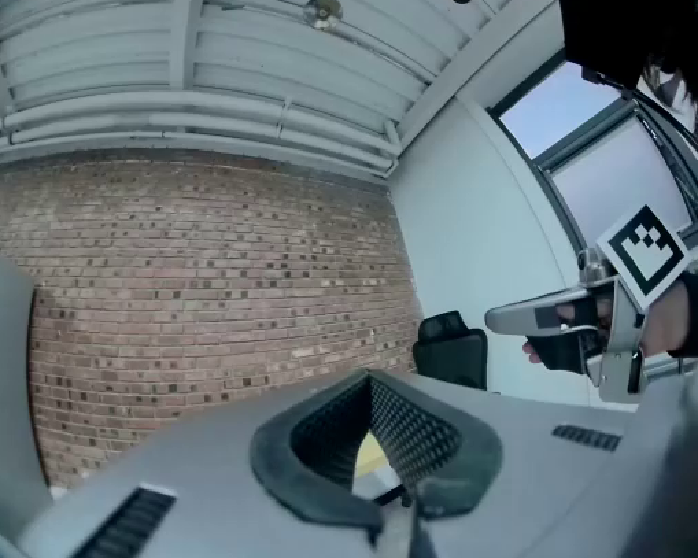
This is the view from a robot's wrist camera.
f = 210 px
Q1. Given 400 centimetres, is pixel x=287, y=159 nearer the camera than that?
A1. yes

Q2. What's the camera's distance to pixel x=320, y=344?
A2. 123 centimetres.

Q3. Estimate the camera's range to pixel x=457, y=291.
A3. Somewhere near 143 centimetres.

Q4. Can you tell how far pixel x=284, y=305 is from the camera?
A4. Looks like 121 centimetres.

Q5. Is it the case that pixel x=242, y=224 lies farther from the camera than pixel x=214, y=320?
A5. yes

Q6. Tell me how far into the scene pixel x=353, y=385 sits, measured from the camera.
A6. 9 centimetres.

